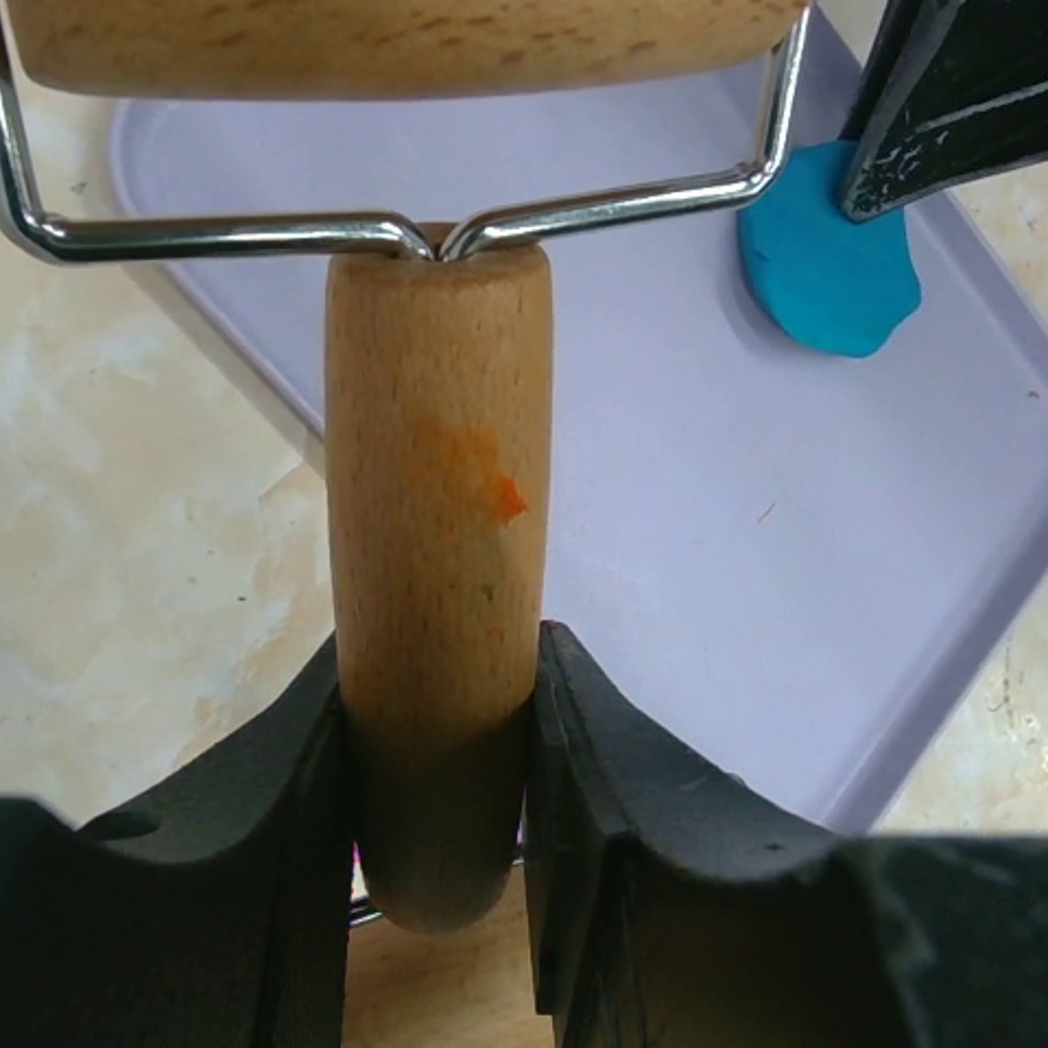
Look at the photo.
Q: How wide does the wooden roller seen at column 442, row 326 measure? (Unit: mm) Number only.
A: 22
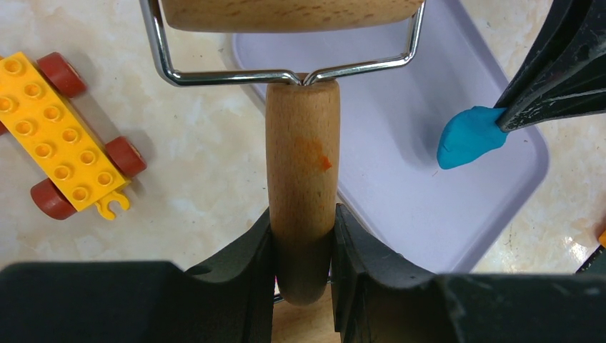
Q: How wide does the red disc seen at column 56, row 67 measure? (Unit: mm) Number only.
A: 15
